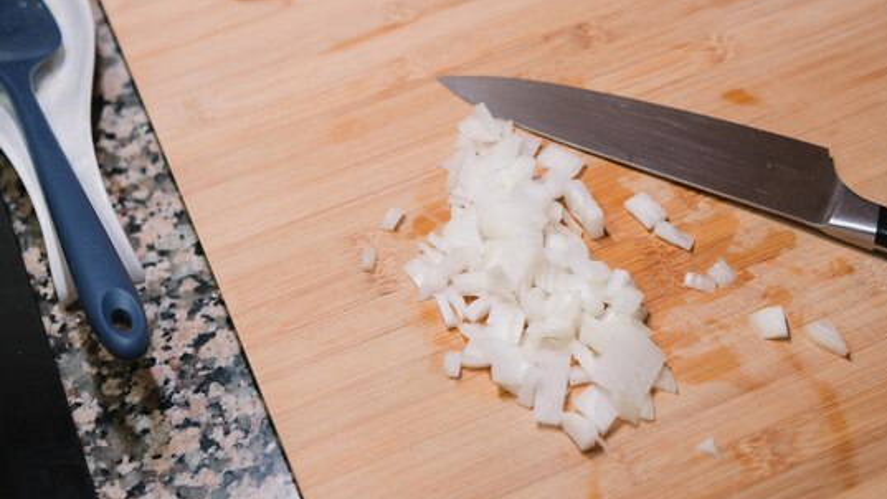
The chopped onion at x=535, y=285 and the knife bolster at x=853, y=218 sit about 5.7 in from each other.
Between pixel x=704, y=245 and pixel x=101, y=365, the distance is 11.0 in.
The camera is separated from the chopped onion at x=535, y=285 by 30.7 in.
The estimated depth of the knife bolster from the camera is 31.0 in.
Pixel x=182, y=331 appears at a camera distance of 31.7 in.
From the look of it, pixel x=63, y=38 is 34.2 in from the camera.
From the lens, pixel x=101, y=365 is about 31.3 in away.
The distance separating pixel x=63, y=38 and pixel x=182, y=331 is roughly 6.6 in.
